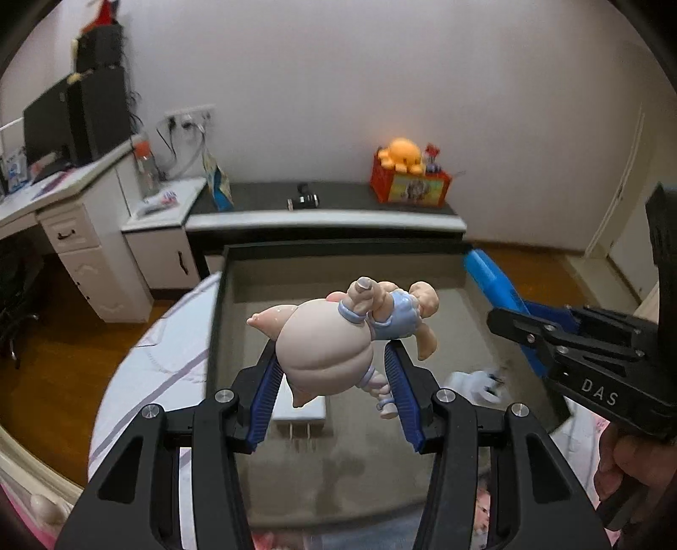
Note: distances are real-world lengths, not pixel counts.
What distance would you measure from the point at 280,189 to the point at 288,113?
1.129ft

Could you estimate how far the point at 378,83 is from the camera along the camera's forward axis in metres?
0.874

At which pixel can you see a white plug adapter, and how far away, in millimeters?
(478, 383), 158 millimeters

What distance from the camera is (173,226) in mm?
814

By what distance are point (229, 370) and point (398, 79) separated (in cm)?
120.8

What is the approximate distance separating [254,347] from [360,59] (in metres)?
1.131

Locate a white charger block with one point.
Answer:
(302,412)

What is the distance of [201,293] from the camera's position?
259 millimetres

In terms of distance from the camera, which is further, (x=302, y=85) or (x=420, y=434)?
(x=302, y=85)

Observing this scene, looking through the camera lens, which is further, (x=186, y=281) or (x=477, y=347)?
(x=186, y=281)

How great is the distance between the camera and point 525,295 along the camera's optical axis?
133.8 cm

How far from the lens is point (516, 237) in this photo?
160.8cm

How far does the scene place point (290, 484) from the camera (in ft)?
0.464

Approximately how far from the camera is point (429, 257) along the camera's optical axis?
0.282m

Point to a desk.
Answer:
(63, 203)

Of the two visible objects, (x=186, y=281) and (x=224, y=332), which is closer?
(x=224, y=332)

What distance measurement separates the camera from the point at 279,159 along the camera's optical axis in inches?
42.37

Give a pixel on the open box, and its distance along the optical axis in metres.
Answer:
[347, 253], 0.261 metres

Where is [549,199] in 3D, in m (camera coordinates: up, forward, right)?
(0.593, 1.376, 1.617)

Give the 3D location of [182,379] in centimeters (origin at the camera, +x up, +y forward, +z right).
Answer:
(-8.8, 18.8, -13.1)

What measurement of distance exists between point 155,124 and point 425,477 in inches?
54.23
